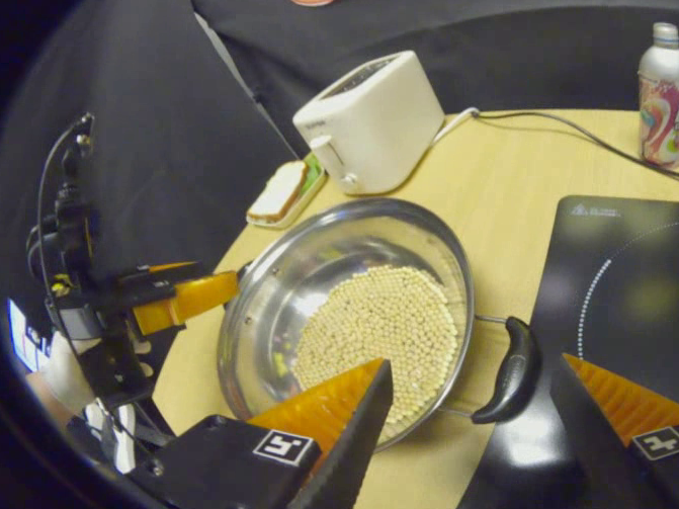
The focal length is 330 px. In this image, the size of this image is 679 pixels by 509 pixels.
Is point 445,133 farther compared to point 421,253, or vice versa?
point 445,133

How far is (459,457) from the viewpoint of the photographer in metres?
0.20

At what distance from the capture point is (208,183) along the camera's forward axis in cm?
81.5

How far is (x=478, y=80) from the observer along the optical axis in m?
0.51

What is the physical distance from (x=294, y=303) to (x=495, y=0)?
2.017 feet

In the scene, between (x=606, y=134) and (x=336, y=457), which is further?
(x=606, y=134)

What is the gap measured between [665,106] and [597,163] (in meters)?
0.13

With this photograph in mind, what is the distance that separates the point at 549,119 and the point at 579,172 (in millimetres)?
162

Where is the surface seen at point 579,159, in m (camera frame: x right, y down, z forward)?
(0.288, -0.138, 0.310)

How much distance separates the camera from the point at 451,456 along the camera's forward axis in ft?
0.68

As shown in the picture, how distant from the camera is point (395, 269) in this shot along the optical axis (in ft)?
1.05

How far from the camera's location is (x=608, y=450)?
0.174 feet

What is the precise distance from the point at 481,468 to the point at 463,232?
0.908 feet

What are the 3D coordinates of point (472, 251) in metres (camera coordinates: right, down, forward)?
(0.139, -0.003, 0.324)

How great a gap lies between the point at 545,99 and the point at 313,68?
56.8cm

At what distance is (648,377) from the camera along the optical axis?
12.1 cm

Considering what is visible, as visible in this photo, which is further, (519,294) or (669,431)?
(519,294)

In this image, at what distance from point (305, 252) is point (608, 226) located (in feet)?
1.01

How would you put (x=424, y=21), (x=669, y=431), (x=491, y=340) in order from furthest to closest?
(x=424, y=21) → (x=491, y=340) → (x=669, y=431)

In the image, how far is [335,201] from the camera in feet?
1.77

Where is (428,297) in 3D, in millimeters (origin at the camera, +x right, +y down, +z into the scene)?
(78, 44, 284)

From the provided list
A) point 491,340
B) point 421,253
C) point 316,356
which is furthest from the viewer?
point 316,356

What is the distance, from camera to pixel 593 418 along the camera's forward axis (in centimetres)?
7.1
